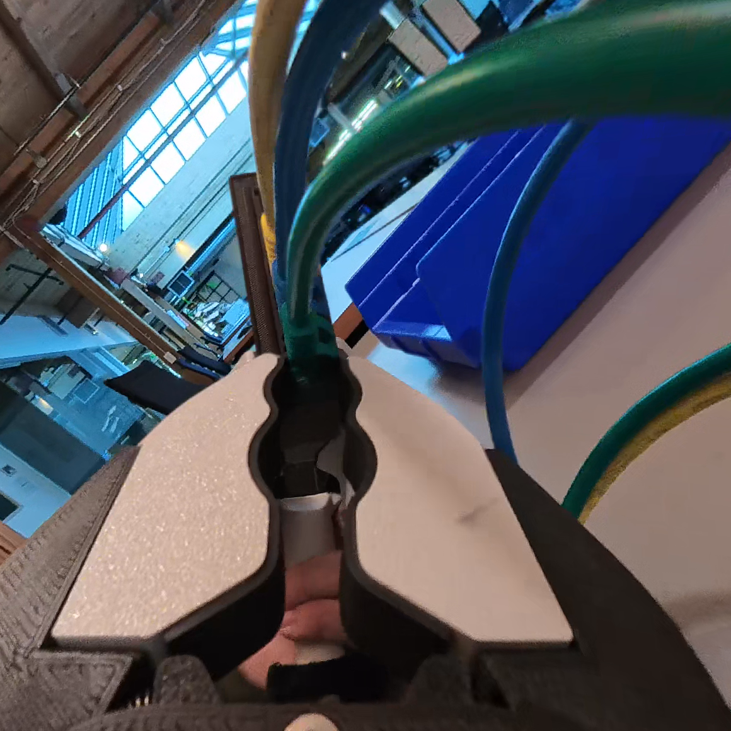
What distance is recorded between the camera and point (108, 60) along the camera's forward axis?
464.1 cm

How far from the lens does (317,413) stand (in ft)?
0.469

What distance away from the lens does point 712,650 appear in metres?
0.153

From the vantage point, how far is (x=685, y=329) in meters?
0.265

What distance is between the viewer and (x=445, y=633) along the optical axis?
6.4 cm

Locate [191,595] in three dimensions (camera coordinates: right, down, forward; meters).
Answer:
(-0.024, 0.031, 0.064)

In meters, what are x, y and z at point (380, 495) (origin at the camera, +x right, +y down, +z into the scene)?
(0.002, 0.022, 0.084)

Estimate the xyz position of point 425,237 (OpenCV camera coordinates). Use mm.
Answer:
(55, -125, 526)

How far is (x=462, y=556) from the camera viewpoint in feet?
0.246

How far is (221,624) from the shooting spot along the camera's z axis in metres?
0.064

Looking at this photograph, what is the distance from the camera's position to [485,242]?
32.6cm

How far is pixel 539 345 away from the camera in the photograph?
0.354 m
